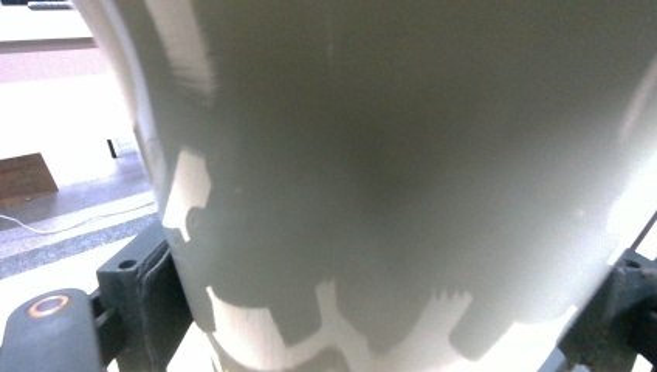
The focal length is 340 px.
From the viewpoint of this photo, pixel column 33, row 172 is 1.6 m away.
